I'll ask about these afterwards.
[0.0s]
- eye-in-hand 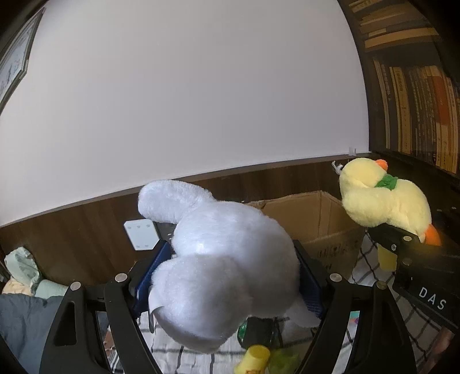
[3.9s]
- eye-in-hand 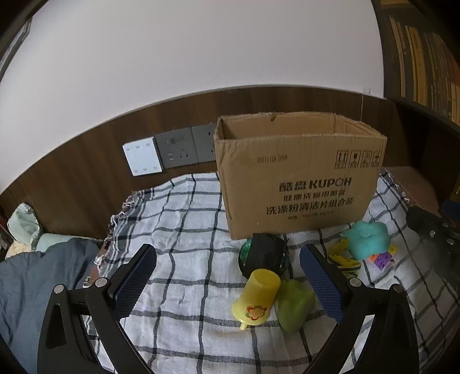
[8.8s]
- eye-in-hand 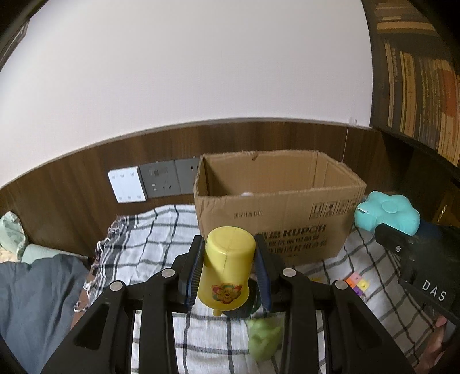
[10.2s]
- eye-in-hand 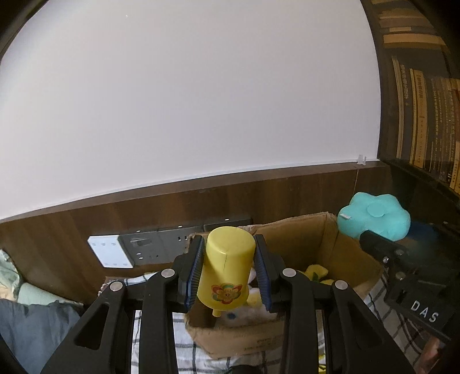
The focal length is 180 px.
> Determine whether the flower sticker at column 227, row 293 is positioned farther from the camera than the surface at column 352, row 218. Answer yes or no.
no
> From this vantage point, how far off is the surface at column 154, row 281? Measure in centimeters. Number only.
6.8
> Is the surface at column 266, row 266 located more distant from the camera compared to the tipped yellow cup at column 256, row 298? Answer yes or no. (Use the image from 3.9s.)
yes
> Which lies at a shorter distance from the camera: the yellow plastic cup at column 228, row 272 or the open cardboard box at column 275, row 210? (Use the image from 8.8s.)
yellow plastic cup
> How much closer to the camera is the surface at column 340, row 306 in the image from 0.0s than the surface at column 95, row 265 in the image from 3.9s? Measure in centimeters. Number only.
20.2
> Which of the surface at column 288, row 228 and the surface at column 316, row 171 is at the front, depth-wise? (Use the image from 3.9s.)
surface at column 316, row 171
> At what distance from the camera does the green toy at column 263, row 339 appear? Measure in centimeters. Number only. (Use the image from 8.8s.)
14.1
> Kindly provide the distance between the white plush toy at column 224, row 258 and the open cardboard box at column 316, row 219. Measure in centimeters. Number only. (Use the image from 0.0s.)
34.7
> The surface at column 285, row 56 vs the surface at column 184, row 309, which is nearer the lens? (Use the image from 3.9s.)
surface at column 184, row 309
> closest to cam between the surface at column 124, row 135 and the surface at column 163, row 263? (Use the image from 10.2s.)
surface at column 124, row 135
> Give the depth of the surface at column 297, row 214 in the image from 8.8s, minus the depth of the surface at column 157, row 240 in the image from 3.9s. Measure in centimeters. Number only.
-6.1
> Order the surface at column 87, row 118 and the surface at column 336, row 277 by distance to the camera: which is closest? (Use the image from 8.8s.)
surface at column 336, row 277
